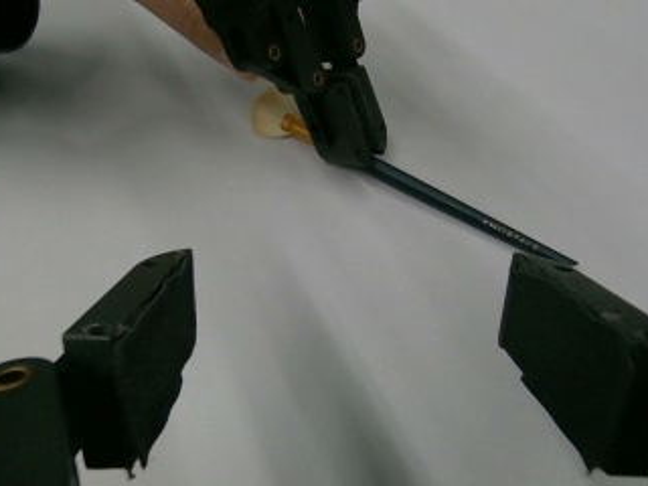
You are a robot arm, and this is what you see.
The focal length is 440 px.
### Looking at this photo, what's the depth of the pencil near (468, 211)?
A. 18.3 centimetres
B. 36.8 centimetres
A

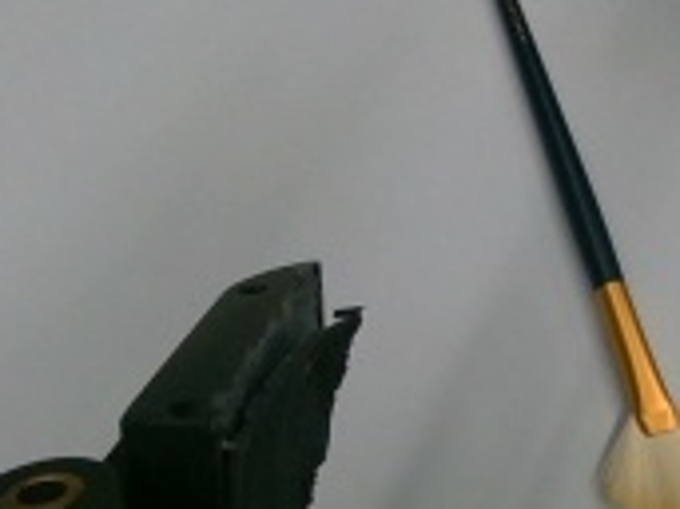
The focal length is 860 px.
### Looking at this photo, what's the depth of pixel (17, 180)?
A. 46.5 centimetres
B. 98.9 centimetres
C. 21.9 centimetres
C

